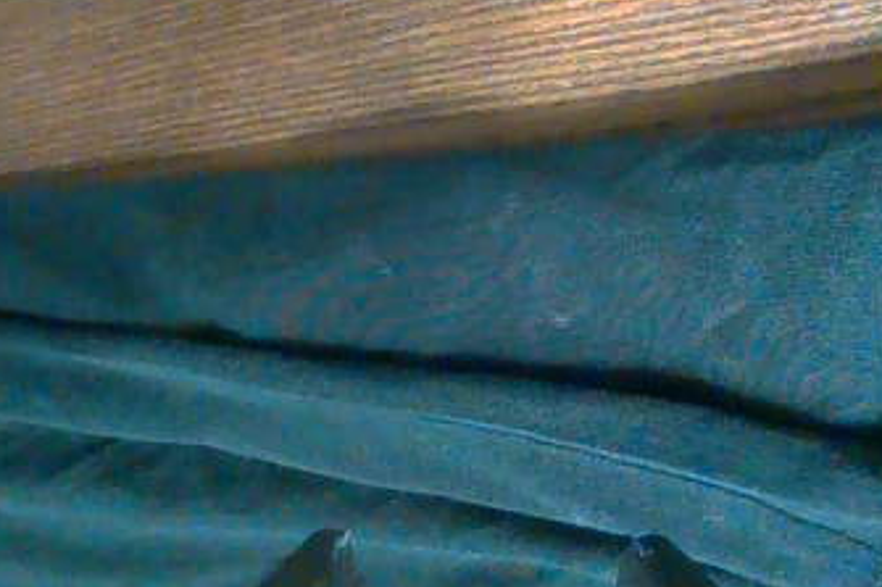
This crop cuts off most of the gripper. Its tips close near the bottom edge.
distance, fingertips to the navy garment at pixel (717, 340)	0.091 metres
